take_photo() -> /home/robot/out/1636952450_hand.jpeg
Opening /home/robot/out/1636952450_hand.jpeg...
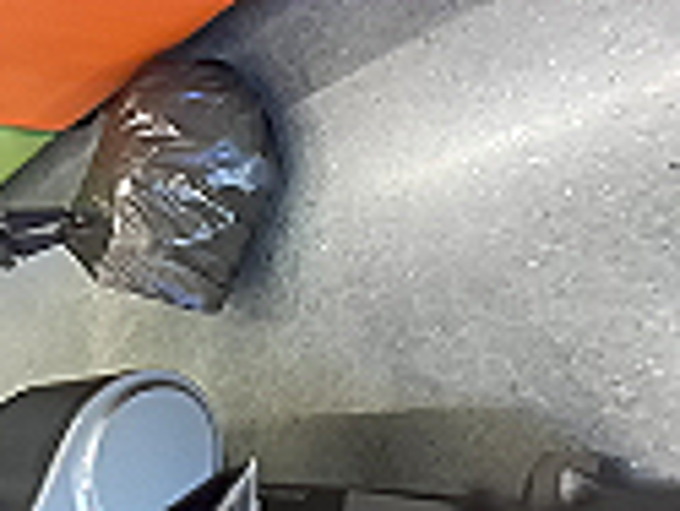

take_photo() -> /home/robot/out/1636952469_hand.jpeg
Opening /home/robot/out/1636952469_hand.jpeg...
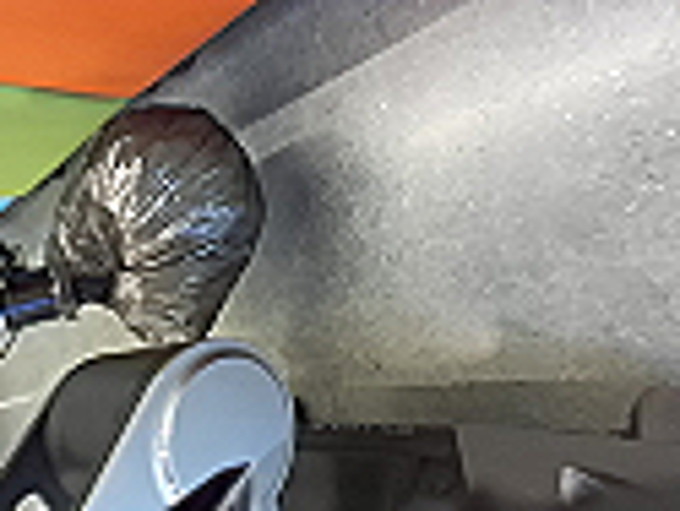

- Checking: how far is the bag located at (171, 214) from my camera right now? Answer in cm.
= 59
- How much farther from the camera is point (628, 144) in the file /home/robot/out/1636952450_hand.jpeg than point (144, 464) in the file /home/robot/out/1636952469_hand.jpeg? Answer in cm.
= 16
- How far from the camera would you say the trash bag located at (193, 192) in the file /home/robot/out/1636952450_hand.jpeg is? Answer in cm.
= 60
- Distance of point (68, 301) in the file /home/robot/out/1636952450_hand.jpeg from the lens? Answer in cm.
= 107
